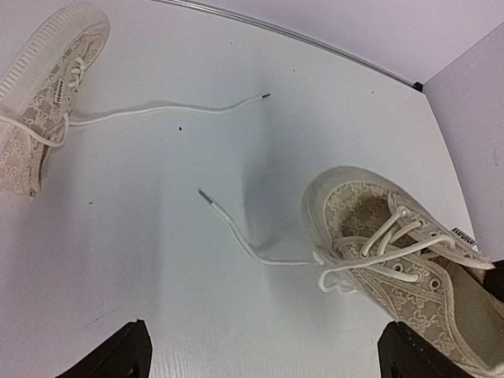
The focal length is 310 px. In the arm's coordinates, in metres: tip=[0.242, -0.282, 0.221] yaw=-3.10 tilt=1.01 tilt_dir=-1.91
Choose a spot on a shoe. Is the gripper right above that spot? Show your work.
Shoe: at (31, 98)
Going straight down, the gripper lands at: (157, 325)
Offset right in the picture ~ -0.164 m
Offset up in the picture ~ 0.174 m
Picture right, in the arm's axes = (cos(yaw), sin(yaw)) = (cos(-3.10), sin(-3.10)) = (-0.999, -0.042)
Picture up, in the arm's axes = (-sin(yaw), cos(yaw)) = (0.042, -0.999)
Move = offset right * picture right + offset up * picture up = -0.164 * (-0.999, -0.042) + 0.174 * (0.042, -0.999) = (0.171, -0.167) m
Target = tip + move = (0.242, -0.282) + (0.171, -0.167) = (0.413, -0.449) m
Length of the move = sqrt(0.171**2 + (-0.167)**2) = 0.239 m
Lined up (within 0.02 m)? 0.239 >= 0.02, so no
